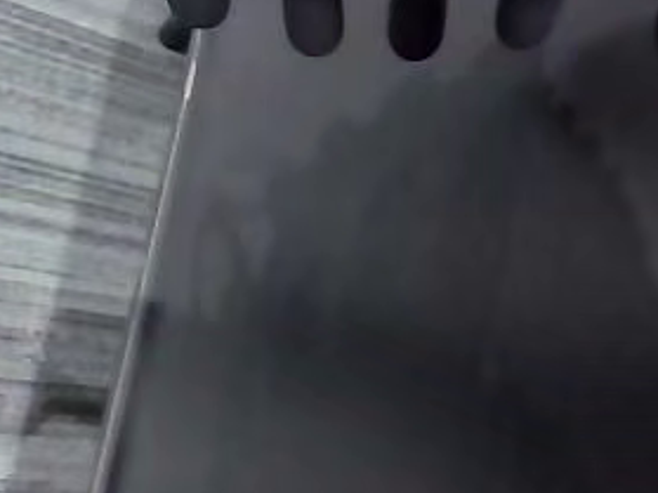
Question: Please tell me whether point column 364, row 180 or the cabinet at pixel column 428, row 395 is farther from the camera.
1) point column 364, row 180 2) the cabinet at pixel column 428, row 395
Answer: 1)

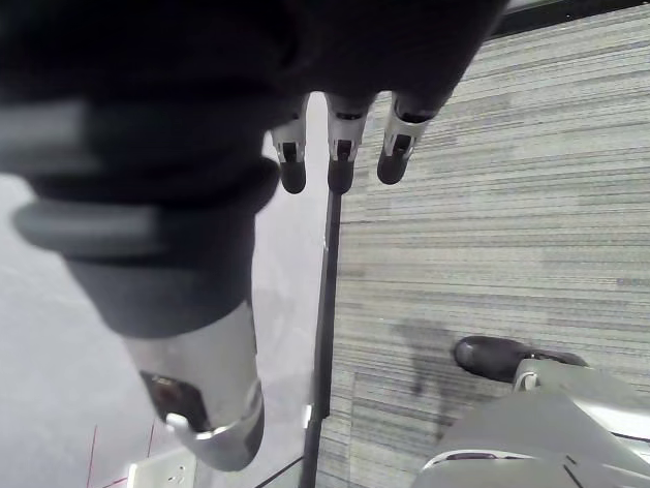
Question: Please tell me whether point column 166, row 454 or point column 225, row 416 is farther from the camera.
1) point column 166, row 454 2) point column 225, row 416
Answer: 1)

